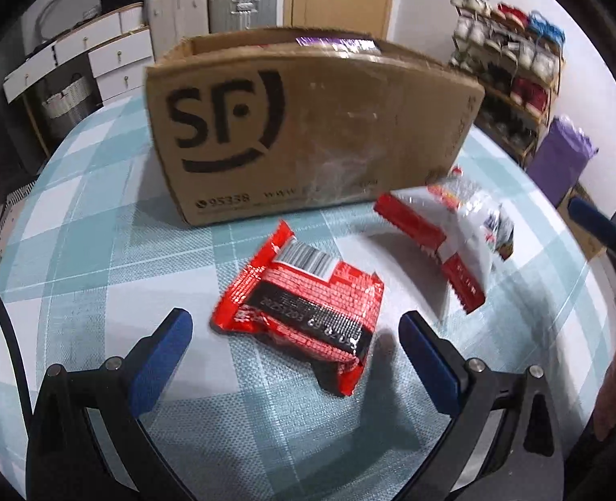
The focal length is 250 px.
The box at (x=302, y=135) is how far from the camera? Answer: 112 mm
Quick check: how far is the checked desk at (x=100, y=236) from the red packet at (x=302, y=304)? Answer: 172 mm
what depth is the checked desk at (x=100, y=236) at Answer: 149 mm
delta depth the spot at pixel (x=377, y=170) vs the spot at pixel (x=282, y=392)? Answer: 34 mm
Does the camera see the spot at pixel (x=182, y=256) from a shorter distance than the red packet at (x=302, y=304)? Answer: no
